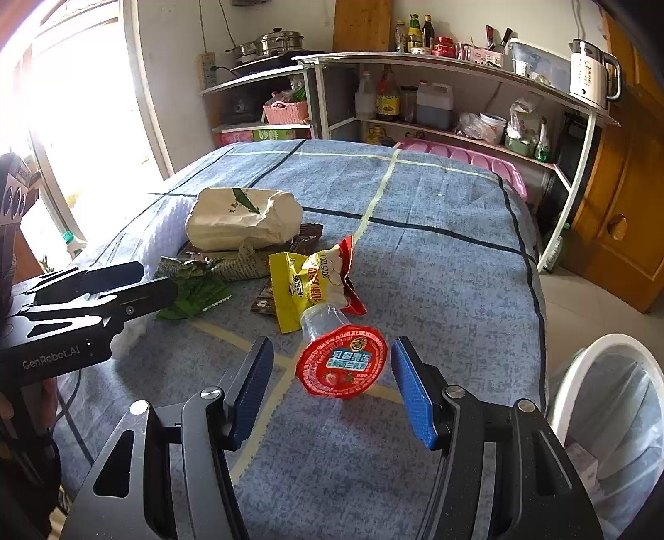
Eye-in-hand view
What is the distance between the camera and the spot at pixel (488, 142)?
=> 820 mm
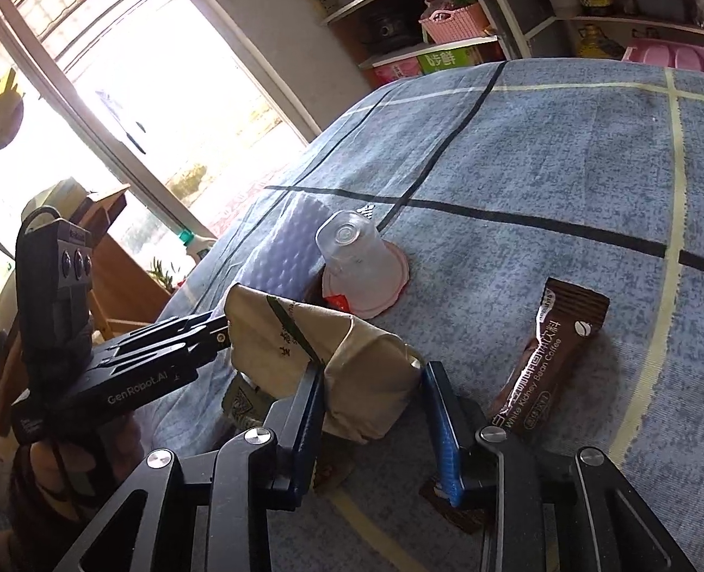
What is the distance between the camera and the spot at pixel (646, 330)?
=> 84 mm
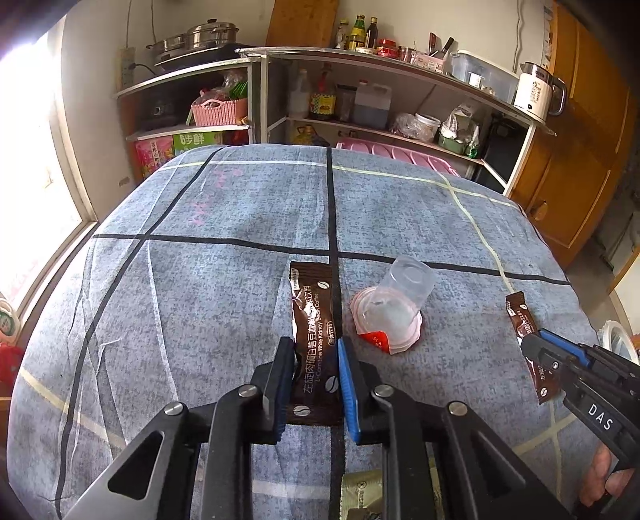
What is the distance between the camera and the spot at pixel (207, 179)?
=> 248 mm
